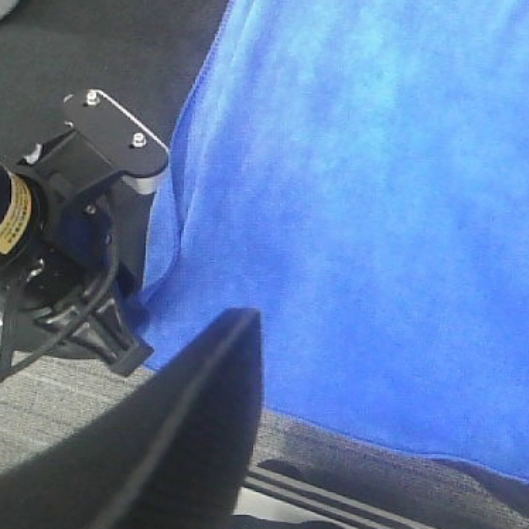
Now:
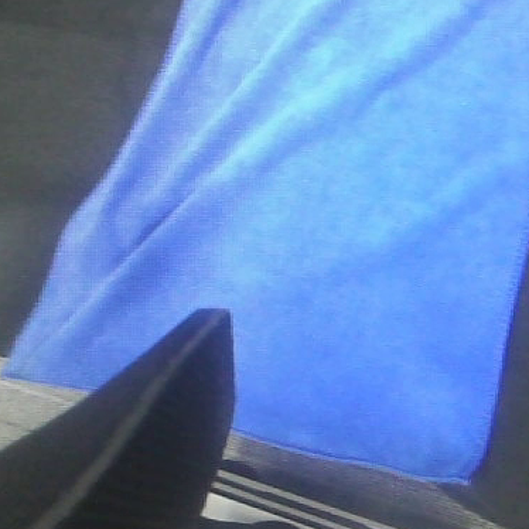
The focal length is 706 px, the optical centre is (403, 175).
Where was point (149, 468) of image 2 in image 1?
on the gripper
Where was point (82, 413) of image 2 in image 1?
on the gripper
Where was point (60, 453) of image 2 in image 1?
on the gripper
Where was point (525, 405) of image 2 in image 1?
out of view
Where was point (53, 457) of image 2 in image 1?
on the gripper
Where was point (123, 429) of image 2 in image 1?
on the gripper
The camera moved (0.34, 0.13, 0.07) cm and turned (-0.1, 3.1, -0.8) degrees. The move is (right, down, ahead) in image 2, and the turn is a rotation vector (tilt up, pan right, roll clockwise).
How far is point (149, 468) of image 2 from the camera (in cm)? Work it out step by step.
In image 1: it moves with the camera, so can't triangulate
Depth ~ 8.6 cm
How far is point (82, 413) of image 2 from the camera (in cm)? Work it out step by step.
In image 1: it moves with the camera, so can't triangulate
Depth ~ 8.4 cm
